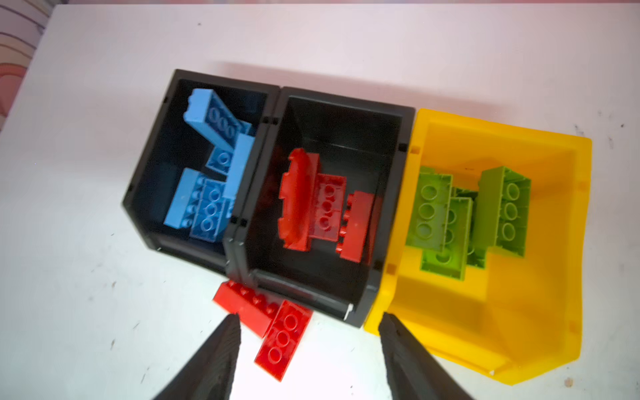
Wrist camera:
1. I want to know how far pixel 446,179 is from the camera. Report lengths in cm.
approx. 20 cm
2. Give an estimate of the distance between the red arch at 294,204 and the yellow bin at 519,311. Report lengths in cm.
approx. 20 cm
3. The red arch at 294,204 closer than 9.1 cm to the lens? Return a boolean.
false
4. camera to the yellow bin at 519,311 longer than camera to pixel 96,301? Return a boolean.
false
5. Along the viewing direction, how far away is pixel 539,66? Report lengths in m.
approx. 0.26 m
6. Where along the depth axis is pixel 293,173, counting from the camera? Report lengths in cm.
approx. 21 cm
